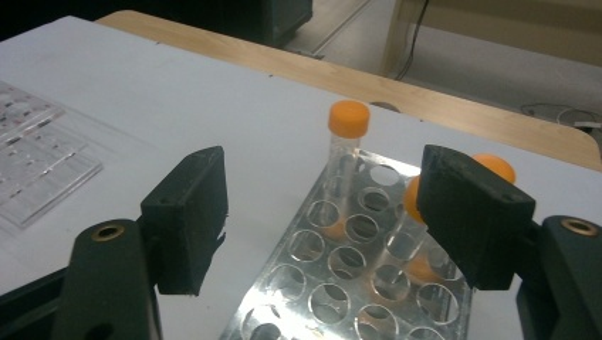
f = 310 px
Of the two, point [469, 89] and point [464, 16], which is closest to the camera? point [464, 16]
Of the two, point [500, 224] and point [570, 53], which is closest to the camera? point [500, 224]
Of the two, point [34, 313] and point [412, 320], which is closest to the camera? point [34, 313]
What distance separates point [551, 237] from the camera? I need it in mm. Roughly is fine. Spell it out. sixty-four millimetres
